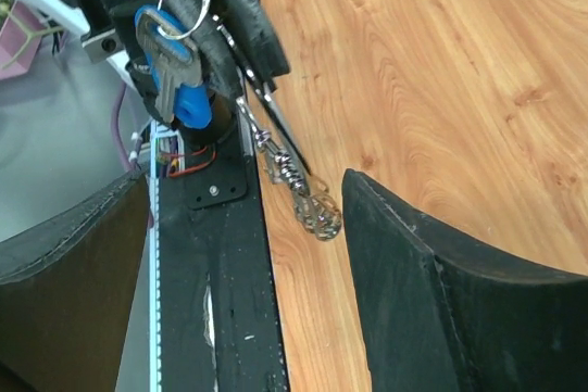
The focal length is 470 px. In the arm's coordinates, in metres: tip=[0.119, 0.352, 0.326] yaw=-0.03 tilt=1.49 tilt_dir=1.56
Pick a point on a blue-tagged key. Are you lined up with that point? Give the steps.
Blue-tagged key: pixel (172, 77)
Going straight down, the gripper lands at: (353, 351)
Gap right in the picture ≈ -0.010 m
Gap up in the picture ≈ 0.028 m
Picture right, in the arm's axes = (cos(yaw), sin(yaw)) = (cos(-0.03), sin(-0.03)) = (1.000, -0.030)
Picture up, in the arm's axes = (-sin(yaw), cos(yaw)) = (0.030, 1.000)
Move = gap right · picture right + gap up · picture up = -0.010 · (1.000, -0.030) + 0.028 · (0.030, 1.000) = (-0.009, 0.028) m
Target = tip + move = (0.119, 0.352) + (-0.009, 0.028) = (0.110, 0.380) m
Distance to move = √((-0.009)² + 0.028²) = 0.029 m
Lined up (within 0.02 m)? 0.029 ≥ 0.02, so no
